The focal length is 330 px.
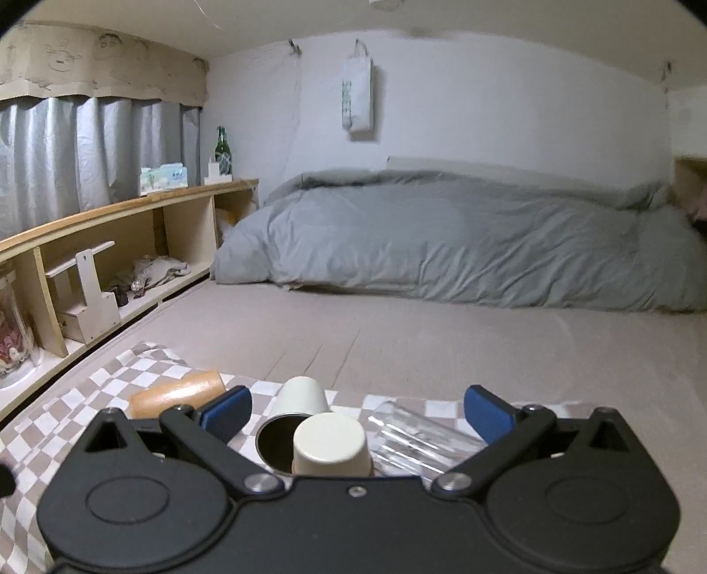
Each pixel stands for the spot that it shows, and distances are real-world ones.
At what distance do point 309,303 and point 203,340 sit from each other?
12.67 inches

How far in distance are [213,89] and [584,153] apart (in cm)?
167.9

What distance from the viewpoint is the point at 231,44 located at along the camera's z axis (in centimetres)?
102.5

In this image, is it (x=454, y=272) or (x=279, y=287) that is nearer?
(x=454, y=272)

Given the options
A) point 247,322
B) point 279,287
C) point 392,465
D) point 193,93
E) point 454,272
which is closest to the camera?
point 392,465

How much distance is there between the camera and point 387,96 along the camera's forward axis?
3.643 ft

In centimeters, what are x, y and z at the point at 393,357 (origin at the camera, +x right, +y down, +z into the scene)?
(6.5, 10.4, 67.4)

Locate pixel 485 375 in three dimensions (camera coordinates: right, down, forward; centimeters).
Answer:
(24.1, 13.3, 60.1)

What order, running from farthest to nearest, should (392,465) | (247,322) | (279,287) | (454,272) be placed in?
(279,287), (454,272), (247,322), (392,465)

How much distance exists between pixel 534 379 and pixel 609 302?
0.531 m

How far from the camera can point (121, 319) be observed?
2.216 ft

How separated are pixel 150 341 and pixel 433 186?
1016 mm

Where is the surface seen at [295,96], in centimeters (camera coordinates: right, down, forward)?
(-27.7, -88.0, 115.9)

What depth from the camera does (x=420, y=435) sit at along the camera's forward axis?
10.98 inches

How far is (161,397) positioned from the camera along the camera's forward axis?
31.7cm

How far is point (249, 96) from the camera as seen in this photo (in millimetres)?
1186

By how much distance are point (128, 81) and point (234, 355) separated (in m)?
1.094

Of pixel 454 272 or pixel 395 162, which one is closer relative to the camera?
pixel 454 272

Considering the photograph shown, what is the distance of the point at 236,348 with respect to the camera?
2.227 ft

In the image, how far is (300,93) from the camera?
1.152 m

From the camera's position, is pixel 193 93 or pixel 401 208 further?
pixel 193 93

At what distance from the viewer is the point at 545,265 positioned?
0.900m

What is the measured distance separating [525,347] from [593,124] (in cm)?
108.6
